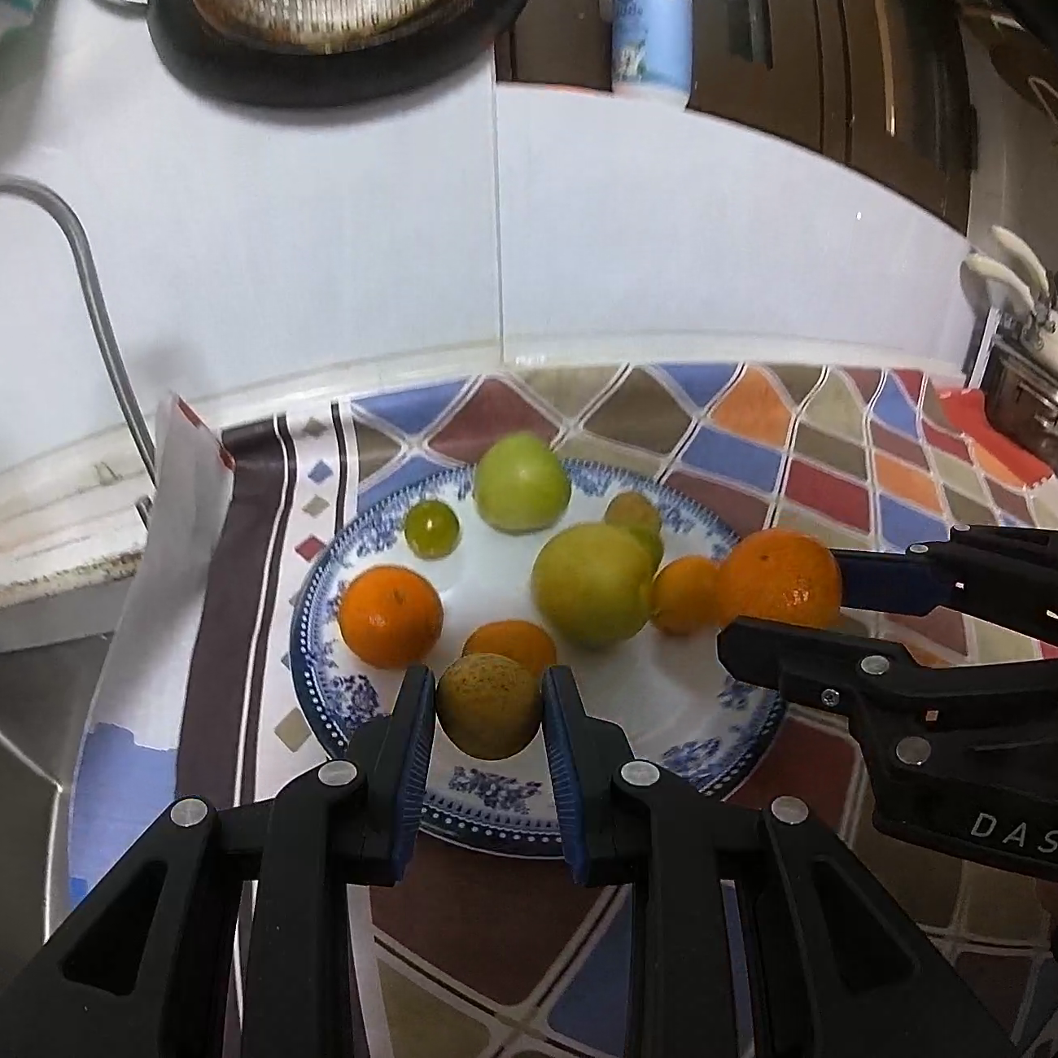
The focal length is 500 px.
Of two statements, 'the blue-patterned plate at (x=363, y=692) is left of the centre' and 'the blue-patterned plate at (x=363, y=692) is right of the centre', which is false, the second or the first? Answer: The second
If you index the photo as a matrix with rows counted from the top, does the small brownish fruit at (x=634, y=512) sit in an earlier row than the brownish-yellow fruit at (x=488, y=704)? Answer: Yes
